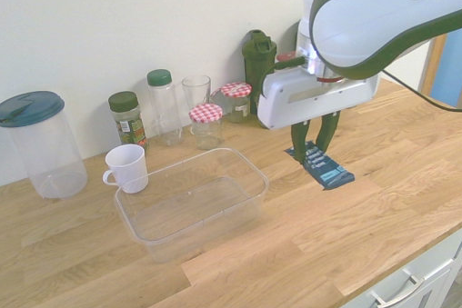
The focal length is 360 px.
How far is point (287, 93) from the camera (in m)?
0.483
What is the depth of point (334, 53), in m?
0.337
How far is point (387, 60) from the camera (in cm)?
31.9
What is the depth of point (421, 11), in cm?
28.2
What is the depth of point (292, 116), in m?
0.512
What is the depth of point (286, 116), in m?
0.507
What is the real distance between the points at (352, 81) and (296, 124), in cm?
10.1
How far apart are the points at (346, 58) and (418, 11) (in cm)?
6.8
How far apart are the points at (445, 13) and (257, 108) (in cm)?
27.4
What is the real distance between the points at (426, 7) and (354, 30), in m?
0.057
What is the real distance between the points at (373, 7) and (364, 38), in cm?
2.5
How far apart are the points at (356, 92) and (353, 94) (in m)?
0.007
